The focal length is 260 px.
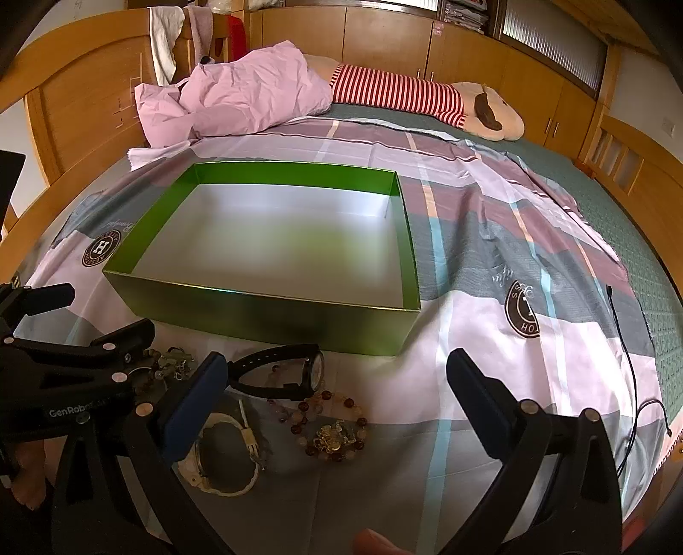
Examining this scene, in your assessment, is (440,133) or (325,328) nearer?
(325,328)

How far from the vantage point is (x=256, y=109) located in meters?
0.53

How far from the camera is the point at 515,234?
0.35 meters

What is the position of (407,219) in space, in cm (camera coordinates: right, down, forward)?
(6.4, -5.4, 23.2)

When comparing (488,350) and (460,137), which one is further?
(460,137)

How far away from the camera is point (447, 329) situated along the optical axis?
23.5 centimetres

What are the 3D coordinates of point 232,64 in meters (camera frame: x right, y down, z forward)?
(-0.301, -0.609, 0.518)

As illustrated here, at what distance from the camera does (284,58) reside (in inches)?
22.48

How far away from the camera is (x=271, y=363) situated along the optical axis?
0.683 ft

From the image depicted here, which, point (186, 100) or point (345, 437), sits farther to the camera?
point (186, 100)

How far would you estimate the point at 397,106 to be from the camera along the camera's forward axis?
32.54 inches

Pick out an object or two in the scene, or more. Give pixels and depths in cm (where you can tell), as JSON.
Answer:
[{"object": "empty green box", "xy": [278, 318], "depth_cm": 18.6}, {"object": "gold charm", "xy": [337, 438], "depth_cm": 16.2}, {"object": "pale green bead charm", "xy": [171, 363], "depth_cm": 18.3}, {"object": "thin black cable", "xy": [624, 343]}, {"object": "black watch", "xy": [314, 367]}, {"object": "white watch", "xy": [231, 489], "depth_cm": 13.5}]

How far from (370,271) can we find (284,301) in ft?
0.45

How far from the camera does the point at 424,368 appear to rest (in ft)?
0.70

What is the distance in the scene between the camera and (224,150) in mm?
497

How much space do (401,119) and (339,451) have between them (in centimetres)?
90.5

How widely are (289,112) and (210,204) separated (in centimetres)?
41.5

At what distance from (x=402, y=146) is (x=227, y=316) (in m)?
0.55
